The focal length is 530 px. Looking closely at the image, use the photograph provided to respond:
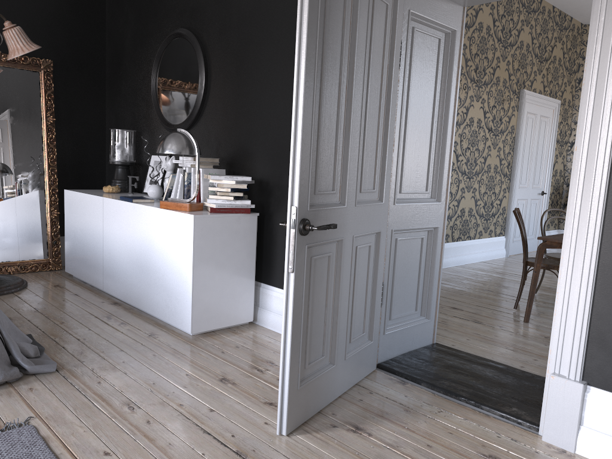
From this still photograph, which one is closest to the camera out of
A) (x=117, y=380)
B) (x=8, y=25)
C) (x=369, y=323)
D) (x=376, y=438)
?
(x=376, y=438)

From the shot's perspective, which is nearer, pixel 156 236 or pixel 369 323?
pixel 369 323

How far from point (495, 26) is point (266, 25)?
4474 millimetres

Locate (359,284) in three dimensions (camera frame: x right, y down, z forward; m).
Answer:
(0.31, 0.25, 3.04)

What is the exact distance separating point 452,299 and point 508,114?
147 inches

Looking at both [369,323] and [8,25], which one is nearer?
[369,323]

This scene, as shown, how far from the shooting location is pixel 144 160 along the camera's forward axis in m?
5.43

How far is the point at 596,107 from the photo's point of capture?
7.74ft

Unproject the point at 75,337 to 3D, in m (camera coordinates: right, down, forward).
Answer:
(-1.59, 0.67, 3.66)

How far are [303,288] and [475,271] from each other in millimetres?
4964

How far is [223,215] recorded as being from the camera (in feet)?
12.4

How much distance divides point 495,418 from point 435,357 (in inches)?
31.7

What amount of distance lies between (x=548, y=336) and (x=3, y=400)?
3.82m

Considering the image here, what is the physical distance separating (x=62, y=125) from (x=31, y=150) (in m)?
0.46

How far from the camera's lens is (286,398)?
8.06 ft

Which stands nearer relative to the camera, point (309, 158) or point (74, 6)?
point (309, 158)

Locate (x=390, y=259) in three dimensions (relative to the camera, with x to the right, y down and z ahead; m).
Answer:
(0.54, 0.12, 3.36)

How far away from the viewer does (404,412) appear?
2808mm

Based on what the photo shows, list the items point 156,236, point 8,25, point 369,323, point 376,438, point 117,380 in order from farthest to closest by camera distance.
point 8,25, point 156,236, point 369,323, point 117,380, point 376,438

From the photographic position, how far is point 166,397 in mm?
2825

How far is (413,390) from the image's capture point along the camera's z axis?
3.09 metres

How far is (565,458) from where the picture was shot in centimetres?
243

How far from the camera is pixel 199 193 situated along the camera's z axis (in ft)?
13.4
